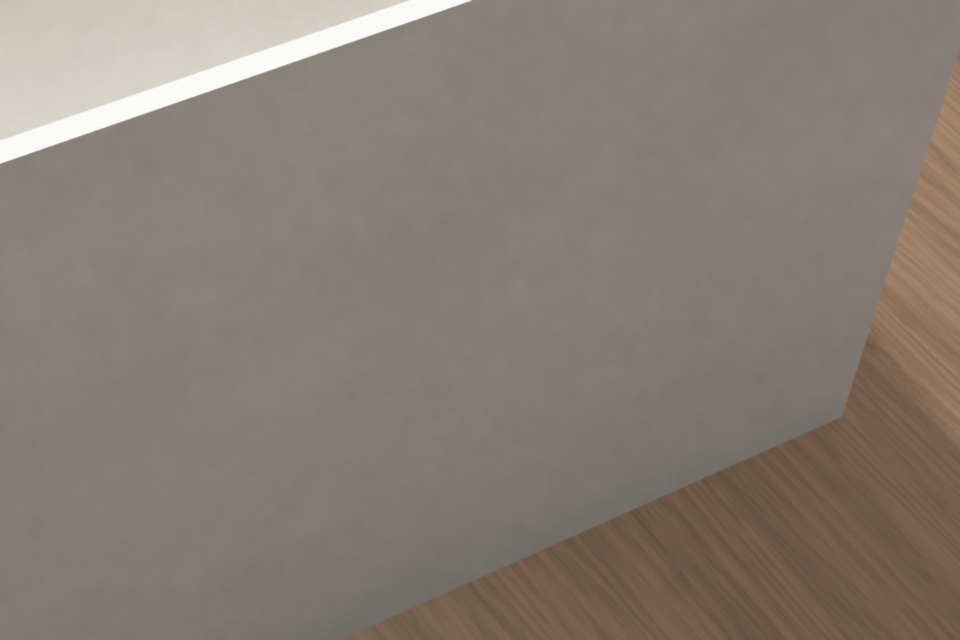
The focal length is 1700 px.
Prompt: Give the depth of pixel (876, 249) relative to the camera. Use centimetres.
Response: Approx. 43.5 cm

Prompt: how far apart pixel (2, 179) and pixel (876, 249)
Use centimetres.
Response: Approx. 23.9 cm

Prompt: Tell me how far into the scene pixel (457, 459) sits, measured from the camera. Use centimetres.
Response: Approx. 41.7 cm

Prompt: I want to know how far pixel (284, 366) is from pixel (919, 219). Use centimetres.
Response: Approx. 27.2 cm

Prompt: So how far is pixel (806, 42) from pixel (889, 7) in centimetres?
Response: Approx. 2.0 cm

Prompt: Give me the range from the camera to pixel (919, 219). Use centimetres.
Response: Approx. 54.9 cm

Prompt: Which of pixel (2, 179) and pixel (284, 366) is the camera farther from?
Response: Pixel (284, 366)

